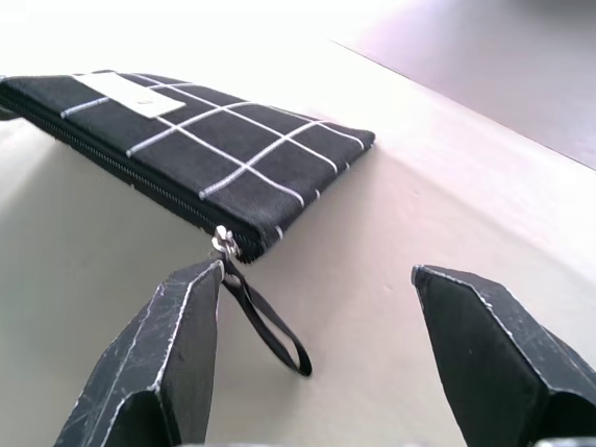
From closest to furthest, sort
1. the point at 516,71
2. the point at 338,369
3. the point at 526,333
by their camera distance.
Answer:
the point at 526,333, the point at 338,369, the point at 516,71

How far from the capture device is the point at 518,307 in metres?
0.071

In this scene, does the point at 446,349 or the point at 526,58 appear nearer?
the point at 446,349

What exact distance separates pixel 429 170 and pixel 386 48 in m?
0.093

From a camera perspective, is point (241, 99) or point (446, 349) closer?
point (446, 349)

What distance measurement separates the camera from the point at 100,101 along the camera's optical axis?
180 millimetres

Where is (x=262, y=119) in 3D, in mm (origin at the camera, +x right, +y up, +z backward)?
(-19, 55, -217)

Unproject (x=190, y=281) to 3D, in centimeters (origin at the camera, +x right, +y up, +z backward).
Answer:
(-2.0, -1.1, -7.7)

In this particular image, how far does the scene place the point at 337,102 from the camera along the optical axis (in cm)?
23.4

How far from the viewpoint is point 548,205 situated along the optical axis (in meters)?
0.185

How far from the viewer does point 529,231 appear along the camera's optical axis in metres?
0.180

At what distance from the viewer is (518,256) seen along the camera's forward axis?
0.175m

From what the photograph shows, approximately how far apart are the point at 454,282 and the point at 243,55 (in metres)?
0.229

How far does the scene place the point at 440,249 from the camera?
182 mm

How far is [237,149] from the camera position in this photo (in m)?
0.176

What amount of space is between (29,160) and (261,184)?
0.636 feet

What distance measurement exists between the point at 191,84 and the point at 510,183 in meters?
0.183

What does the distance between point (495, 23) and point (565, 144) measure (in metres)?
0.093

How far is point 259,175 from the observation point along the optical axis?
6.37 inches

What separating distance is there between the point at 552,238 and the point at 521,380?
0.139 meters

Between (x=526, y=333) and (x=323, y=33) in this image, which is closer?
(x=526, y=333)

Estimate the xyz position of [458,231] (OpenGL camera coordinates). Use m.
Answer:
(0.072, -0.004, -0.185)

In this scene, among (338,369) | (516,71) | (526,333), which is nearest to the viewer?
(526,333)
